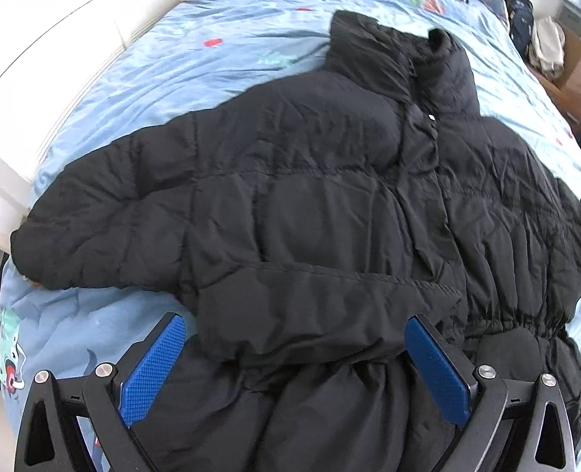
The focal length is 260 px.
Can you tell if point x=234, y=201 is more than 3.9 in away from the camera?
(A) No (B) Yes
(B)
What distance separates point x=241, y=170 from the camera?
(A) 10 in (B) 6 in
(A)
Tell me how far it is between point x=234, y=201 and point x=357, y=61.
(A) 15 in (B) 22 in (C) 10 in (D) 7 in
(C)
quick q: point x=293, y=454 under 8 in from the cam?
(A) No (B) Yes
(B)
point x=357, y=61 vs point x=401, y=164, which is further away
(A) point x=401, y=164 (B) point x=357, y=61
(B)
